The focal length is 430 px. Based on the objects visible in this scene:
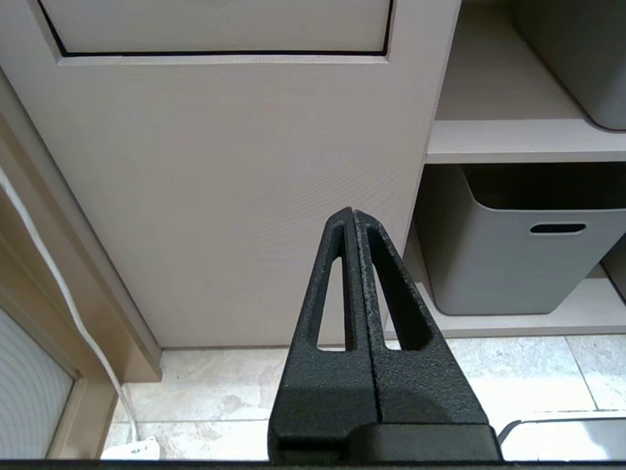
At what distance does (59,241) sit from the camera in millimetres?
498

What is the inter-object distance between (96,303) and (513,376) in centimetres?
71.5

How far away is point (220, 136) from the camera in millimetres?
445

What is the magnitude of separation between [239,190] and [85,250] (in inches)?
8.43

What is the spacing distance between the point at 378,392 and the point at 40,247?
0.473 metres

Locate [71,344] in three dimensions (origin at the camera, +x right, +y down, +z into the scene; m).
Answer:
(-0.354, 0.161, 0.617)

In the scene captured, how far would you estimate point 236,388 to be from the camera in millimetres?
783

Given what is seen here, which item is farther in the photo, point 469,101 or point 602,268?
point 602,268

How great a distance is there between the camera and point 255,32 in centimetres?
38.5

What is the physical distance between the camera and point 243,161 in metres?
0.472

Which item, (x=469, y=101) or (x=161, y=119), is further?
(x=469, y=101)

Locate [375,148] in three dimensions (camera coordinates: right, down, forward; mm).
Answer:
(68, -94, 463)

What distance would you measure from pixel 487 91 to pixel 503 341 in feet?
1.600

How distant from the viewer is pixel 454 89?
0.582 m

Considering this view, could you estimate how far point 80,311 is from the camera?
60.0cm

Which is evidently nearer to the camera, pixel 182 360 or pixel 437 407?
pixel 437 407

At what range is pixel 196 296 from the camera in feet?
2.201
